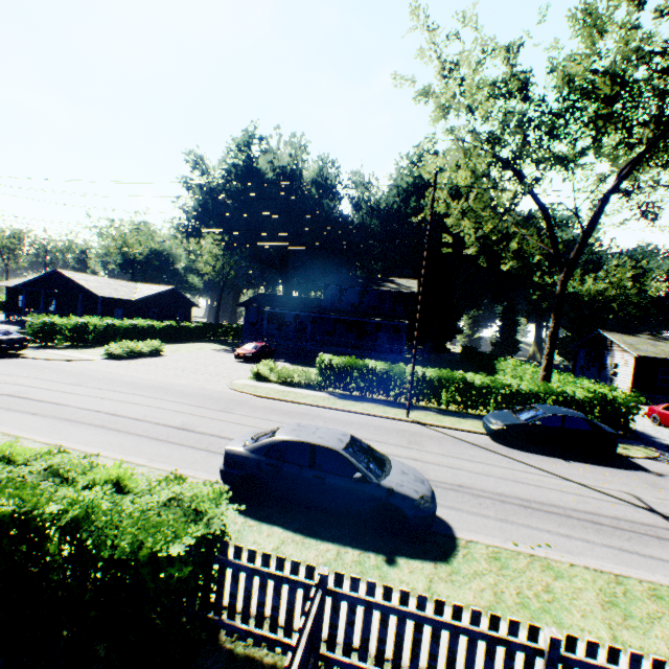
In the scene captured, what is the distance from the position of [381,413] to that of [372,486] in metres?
9.80

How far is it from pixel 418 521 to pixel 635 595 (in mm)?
3785

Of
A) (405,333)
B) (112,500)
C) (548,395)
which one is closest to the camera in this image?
(112,500)

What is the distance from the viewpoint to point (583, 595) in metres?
5.75

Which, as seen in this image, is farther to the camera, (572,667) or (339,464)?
(339,464)

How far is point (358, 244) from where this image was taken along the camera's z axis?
6172cm

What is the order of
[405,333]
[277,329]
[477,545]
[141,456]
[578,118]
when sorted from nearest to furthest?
[477,545] → [141,456] → [578,118] → [405,333] → [277,329]

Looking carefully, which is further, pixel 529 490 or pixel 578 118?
pixel 578 118

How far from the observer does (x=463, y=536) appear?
7.05 m

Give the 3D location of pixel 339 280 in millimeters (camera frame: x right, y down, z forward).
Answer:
(577, -6598, 41000)

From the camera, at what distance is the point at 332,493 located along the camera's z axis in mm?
7020

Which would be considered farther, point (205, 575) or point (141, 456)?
point (141, 456)

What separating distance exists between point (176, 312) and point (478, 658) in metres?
48.2

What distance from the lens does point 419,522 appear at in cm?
673

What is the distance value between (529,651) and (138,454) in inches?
380

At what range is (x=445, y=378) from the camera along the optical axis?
18922 mm

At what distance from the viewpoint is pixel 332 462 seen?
7219 millimetres

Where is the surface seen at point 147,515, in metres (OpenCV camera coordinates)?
(-2.22, 2.16, 3.98)

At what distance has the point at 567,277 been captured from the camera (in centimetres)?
1898

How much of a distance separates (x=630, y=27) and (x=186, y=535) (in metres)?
22.2

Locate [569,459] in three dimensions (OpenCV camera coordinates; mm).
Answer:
(9192, 4893, 13102)

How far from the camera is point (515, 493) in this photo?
955cm

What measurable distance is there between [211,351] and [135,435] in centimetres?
2452
